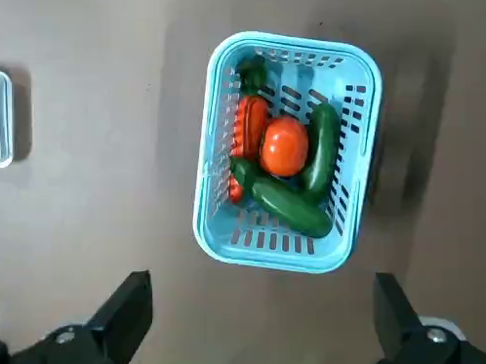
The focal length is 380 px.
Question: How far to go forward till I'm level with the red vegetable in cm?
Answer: ~39.5 centimeters

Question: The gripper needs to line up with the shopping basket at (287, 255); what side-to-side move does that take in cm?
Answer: 0.9 centimeters to the right

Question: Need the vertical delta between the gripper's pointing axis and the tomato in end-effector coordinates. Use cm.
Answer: 0.8 centimeters up

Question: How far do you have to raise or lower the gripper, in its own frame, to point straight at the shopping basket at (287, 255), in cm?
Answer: 11.9 centimeters down

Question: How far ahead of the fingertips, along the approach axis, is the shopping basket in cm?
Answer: ~30.3 centimeters

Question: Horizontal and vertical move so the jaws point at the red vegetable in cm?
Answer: 4.7 centimeters to the left, then 3.1 centimeters up

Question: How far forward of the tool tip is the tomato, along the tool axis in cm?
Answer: ~36.2 centimeters

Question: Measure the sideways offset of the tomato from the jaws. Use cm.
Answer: 0.6 centimeters to the right

